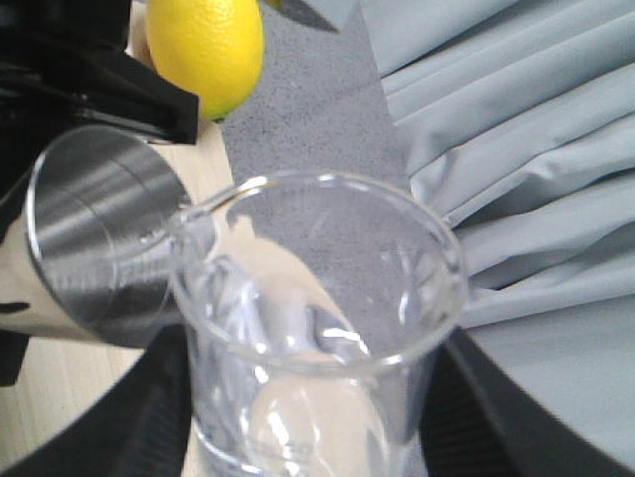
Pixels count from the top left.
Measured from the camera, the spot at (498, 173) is 596 millimeters away.
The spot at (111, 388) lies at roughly 91 millimeters from the camera.
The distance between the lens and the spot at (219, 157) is 369 millimeters.
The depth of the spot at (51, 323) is 118 millimeters.
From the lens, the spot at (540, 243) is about 571 millimeters away.
